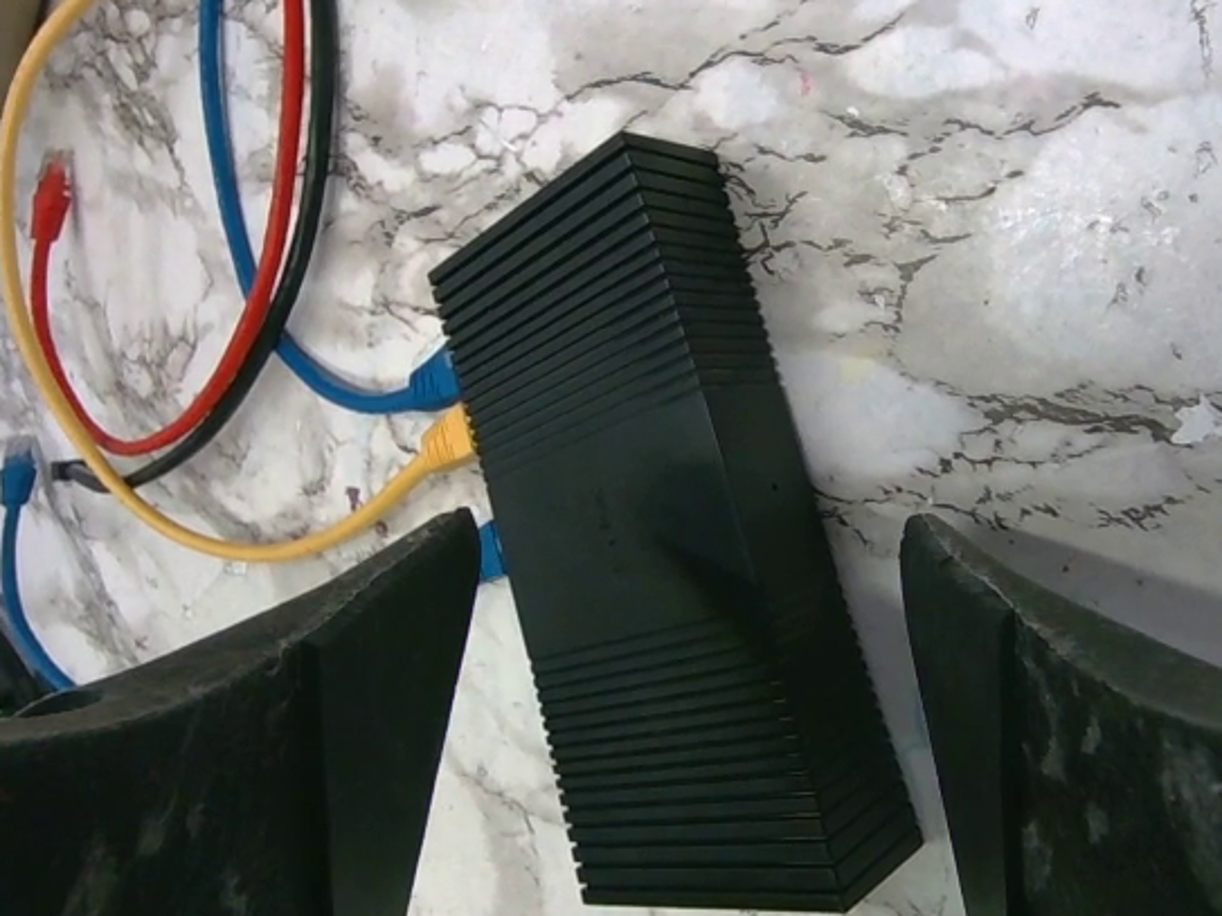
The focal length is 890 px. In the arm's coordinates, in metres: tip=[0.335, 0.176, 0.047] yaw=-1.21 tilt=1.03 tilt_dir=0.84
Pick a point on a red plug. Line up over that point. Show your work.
Red plug: pixel (55, 178)
Spot straight below the gripper: (709, 531)
Gap right in the image ≈ -0.390 m
Gap up in the image ≈ 0.136 m
Image right, in the arm's axes = (cos(yaw), sin(yaw)) = (cos(-1.21), sin(-1.21)) = (0.353, -0.936)
Image up, in the arm's axes = (-sin(yaw), cos(yaw)) = (0.936, 0.353)
Move = gap right × image right + gap up × image up = -0.390 × (0.353, -0.936) + 0.136 × (0.936, 0.353) = (-0.010, 0.413) m
New position = tip + move = (0.335, 0.176) + (-0.010, 0.413) = (0.325, 0.589) m
Distance to move = √((-0.010)² + 0.413²) = 0.413 m
Lined up before the move (within 0.02 m)? 0.413 ≥ 0.02, so no
